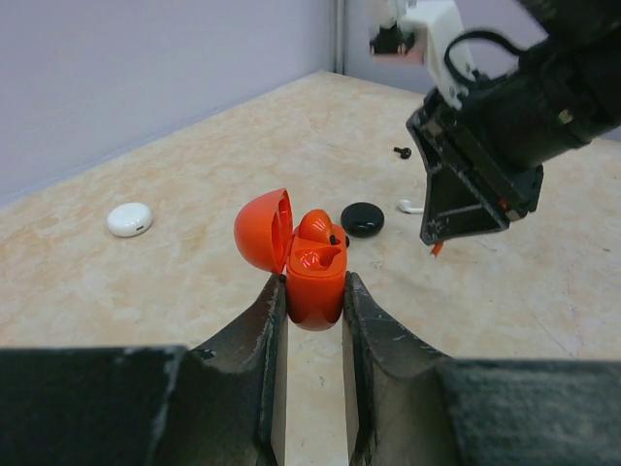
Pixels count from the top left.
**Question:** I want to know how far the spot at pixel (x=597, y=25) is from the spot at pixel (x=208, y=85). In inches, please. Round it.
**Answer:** 24 inches

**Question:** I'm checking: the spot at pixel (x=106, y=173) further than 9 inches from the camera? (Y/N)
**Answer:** Y

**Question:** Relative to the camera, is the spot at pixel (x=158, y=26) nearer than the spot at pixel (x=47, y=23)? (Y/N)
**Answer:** N

